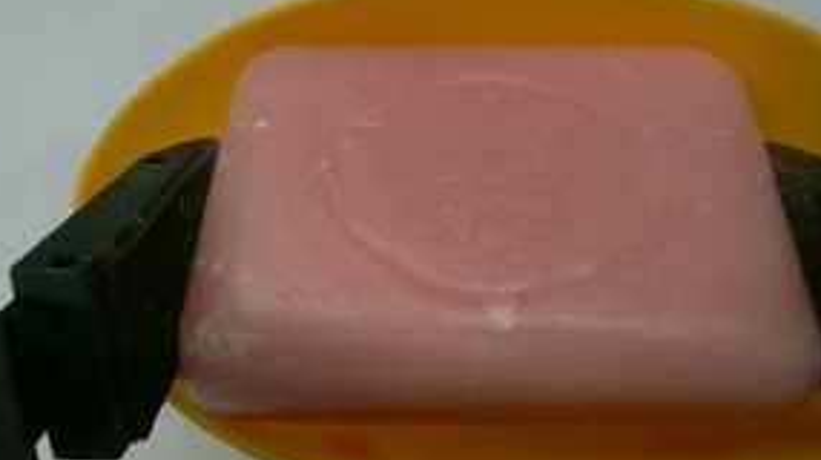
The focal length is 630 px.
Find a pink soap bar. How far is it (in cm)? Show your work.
Position in the image: (498, 240)
Opposite edges: (203, 230), (786, 224)
Span in pixels = sqrt((786 - 203)^2 + (230 - 224)^2) = 583 px
Real span: about 7.0 cm
Distance from the camera = focal length * real span / span in pixels = 630 * 7.0 / 583 = 7.6 cm
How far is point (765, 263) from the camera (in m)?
0.07
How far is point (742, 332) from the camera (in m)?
0.07
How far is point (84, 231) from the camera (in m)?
0.07
